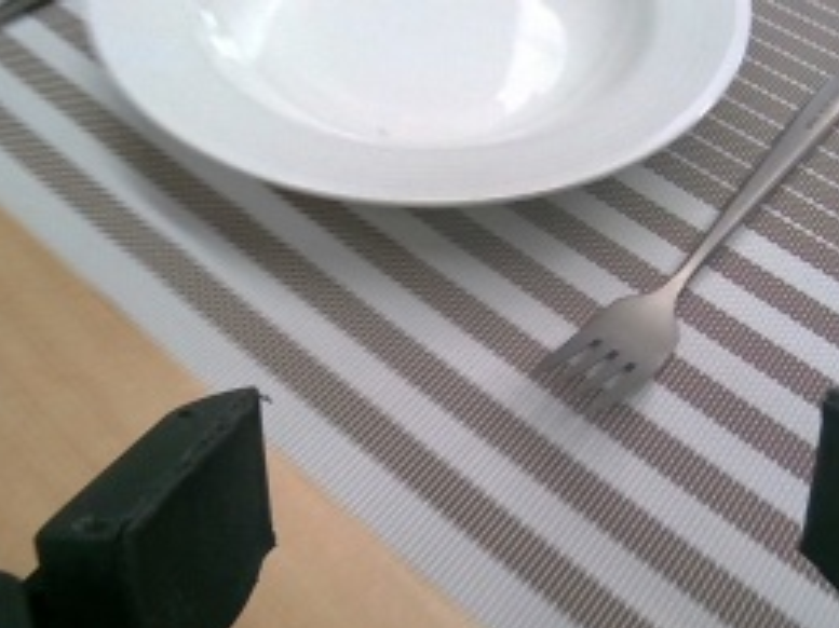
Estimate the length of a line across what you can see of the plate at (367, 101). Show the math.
Actual size ≈ 15.9 cm
Edges: (137, 103), (711, 103)
Size in the image = 711 - 137 = 574 px
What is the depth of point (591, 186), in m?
0.232
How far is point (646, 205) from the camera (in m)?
0.230
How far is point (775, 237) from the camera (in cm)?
22.6
